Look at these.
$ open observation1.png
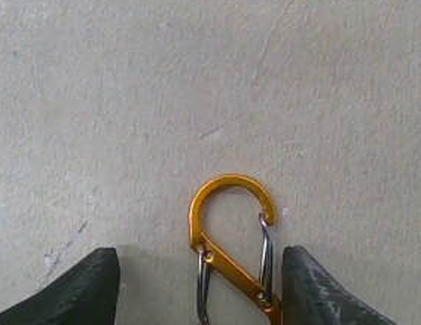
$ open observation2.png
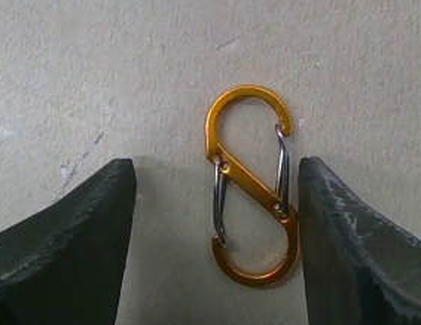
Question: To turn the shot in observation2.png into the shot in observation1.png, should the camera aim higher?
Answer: yes

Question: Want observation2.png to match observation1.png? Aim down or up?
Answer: up

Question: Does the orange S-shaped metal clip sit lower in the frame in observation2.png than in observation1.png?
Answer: no

